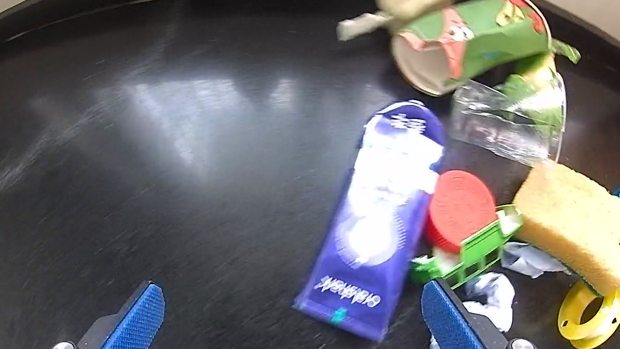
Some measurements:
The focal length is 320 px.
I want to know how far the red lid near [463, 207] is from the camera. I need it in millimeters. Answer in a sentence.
The red lid near [463, 207] is at a depth of 181 millimeters.
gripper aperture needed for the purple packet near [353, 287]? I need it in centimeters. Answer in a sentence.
The purple packet near [353, 287] is roughly 5.2 centimeters across.
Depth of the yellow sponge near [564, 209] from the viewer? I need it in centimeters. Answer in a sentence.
In this image, the depth of the yellow sponge near [564, 209] is roughly 15.8 centimeters.
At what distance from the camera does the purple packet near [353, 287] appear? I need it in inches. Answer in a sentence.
The camera is separated from the purple packet near [353, 287] by 6.9 inches.
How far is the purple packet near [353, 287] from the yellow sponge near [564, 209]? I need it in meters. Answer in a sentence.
In the real scene, the purple packet near [353, 287] and the yellow sponge near [564, 209] are separated by 0.156 meters, point to point.
